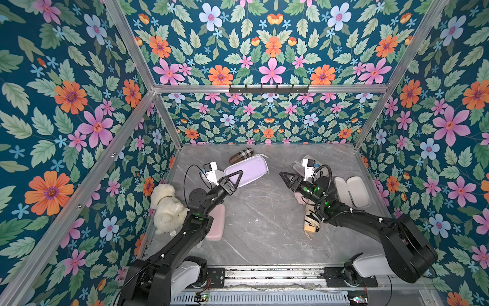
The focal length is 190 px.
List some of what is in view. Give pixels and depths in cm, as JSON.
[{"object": "metal hook rail", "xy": [245, 90], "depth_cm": 93.6}]
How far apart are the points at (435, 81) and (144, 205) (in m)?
1.368
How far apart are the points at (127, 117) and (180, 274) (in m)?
0.664
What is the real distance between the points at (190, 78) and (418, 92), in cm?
103.4
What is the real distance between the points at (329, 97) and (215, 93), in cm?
61.5
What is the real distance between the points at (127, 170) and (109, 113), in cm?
24.0
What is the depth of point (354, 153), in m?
1.214
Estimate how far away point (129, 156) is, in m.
0.821
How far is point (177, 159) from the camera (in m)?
1.227
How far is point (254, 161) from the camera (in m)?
0.748
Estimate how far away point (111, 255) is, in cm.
72.2
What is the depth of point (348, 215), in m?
0.587
